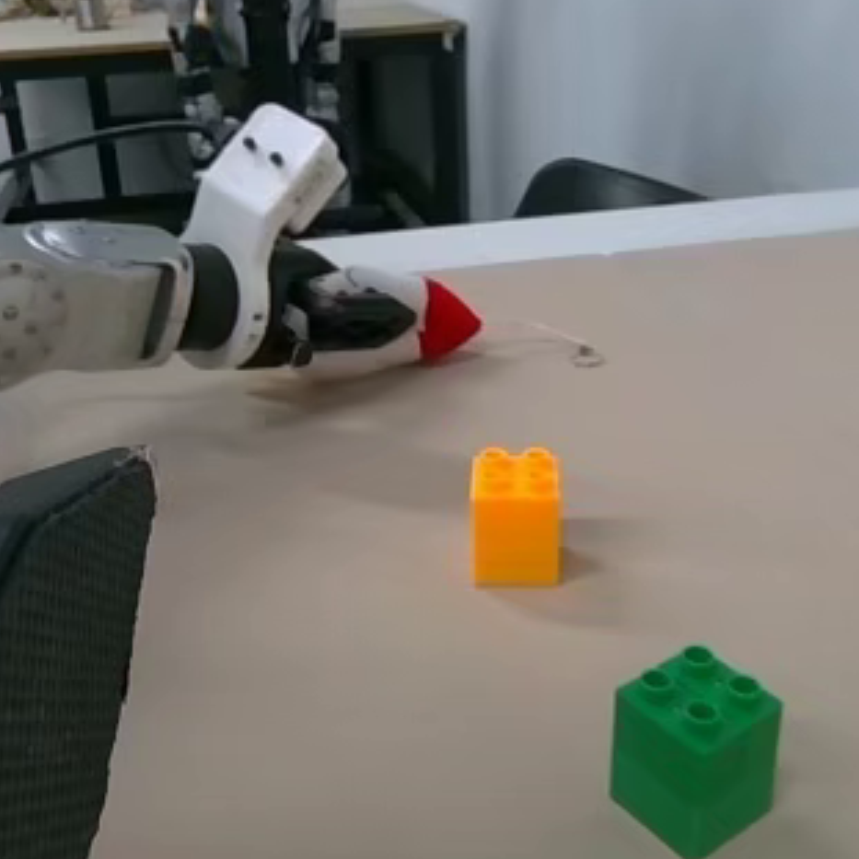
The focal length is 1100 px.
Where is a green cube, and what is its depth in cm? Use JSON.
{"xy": [697, 727], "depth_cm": 25.9}
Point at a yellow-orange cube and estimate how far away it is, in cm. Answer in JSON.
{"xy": [517, 515], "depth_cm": 36.6}
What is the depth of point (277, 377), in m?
0.544
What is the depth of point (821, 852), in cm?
26.9
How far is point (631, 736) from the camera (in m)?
0.275
